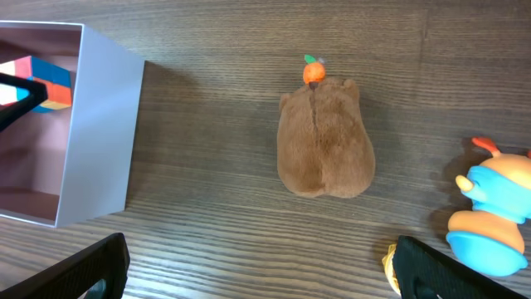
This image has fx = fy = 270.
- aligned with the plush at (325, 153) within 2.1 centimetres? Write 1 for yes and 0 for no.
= 0
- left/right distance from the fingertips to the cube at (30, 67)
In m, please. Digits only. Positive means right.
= -0.268
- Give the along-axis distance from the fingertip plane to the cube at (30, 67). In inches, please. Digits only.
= 9.5
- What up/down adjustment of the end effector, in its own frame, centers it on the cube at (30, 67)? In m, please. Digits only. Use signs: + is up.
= 0.029
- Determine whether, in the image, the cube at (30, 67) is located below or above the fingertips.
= above
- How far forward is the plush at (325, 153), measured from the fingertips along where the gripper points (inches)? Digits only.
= 4.5
